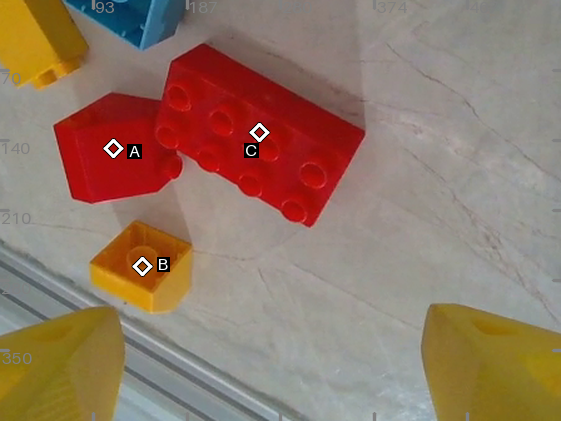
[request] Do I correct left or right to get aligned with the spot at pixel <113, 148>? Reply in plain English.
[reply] With respect to the fingers, the spot at pixel <113, 148> is located on the left.
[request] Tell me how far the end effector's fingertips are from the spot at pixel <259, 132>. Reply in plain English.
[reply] The distance from the fingertips to the spot at pixel <259, 132> is 68mm.
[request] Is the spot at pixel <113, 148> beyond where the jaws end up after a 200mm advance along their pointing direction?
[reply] no
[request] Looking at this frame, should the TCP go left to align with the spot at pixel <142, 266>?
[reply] yes
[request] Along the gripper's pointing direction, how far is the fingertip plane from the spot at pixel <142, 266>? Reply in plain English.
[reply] Projected onto the approach axis, the distance from the fingertips to the spot at pixel <142, 266> comes to 99mm.
